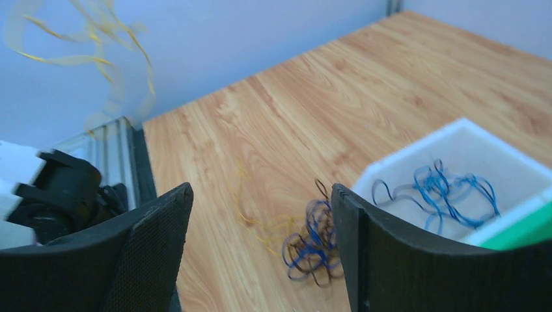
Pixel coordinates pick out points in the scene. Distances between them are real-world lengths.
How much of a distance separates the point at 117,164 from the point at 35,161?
22.7 centimetres

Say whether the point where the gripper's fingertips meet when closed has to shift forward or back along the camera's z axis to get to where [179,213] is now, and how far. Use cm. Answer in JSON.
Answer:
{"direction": "back", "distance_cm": 2.4}

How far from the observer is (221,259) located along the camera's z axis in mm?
359

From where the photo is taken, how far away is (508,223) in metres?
0.245

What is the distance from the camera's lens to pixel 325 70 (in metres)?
0.597

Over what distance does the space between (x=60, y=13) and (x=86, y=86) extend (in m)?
0.134

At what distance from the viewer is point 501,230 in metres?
0.242

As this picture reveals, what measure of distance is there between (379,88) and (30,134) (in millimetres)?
705

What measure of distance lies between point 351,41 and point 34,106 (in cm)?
68.1

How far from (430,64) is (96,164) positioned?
676mm

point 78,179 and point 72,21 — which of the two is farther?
point 72,21

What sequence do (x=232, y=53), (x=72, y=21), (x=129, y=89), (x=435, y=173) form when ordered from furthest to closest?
(x=232, y=53) → (x=129, y=89) → (x=72, y=21) → (x=435, y=173)

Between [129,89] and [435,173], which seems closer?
[435,173]

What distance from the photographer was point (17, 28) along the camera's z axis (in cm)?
46.1

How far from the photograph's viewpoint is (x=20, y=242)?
17.39 inches

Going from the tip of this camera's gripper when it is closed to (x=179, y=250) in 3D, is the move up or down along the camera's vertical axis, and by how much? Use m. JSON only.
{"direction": "down", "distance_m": 0.024}

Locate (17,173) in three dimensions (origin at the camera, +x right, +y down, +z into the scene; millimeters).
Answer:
(-260, 19, 282)

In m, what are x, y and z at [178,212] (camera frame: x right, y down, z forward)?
(-0.043, 0.026, 0.125)

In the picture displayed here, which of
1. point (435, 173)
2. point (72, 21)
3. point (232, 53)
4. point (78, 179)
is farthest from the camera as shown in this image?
point (232, 53)

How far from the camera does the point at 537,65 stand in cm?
48.3

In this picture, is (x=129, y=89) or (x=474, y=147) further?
(x=129, y=89)

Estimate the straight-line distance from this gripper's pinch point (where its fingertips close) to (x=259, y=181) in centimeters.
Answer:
28.5

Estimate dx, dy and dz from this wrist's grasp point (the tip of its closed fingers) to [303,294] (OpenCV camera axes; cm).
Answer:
(4.0, 13.8, 16.3)

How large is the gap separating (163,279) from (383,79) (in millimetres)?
539

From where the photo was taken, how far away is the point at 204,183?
450mm

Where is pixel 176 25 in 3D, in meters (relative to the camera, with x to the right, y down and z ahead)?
(-0.194, -0.257, 0.554)

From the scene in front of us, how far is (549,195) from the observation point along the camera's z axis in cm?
25.4
